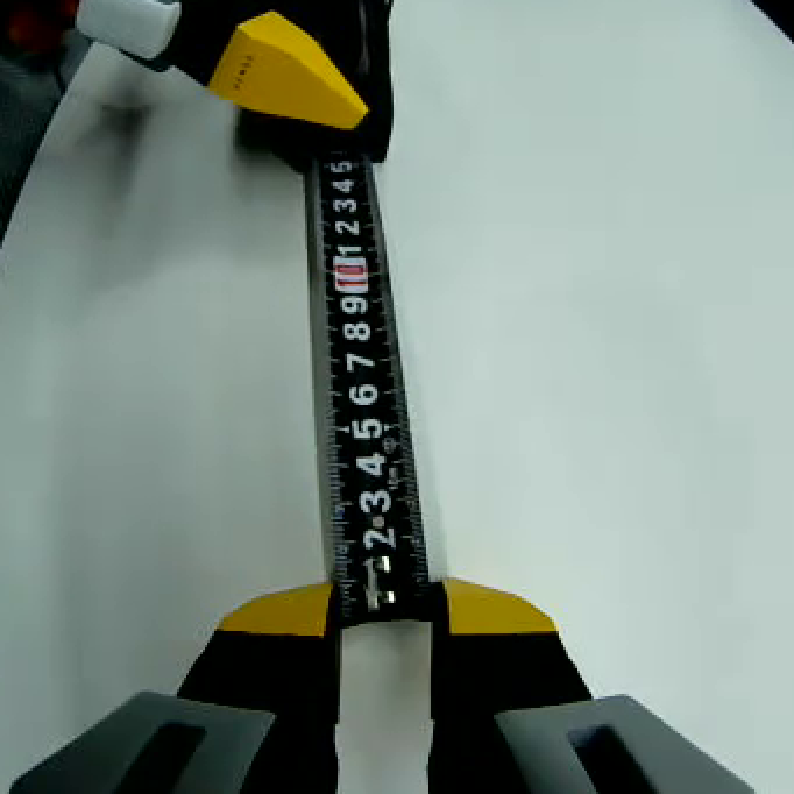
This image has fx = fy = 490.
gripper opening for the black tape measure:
21 mm
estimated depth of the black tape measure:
108 mm
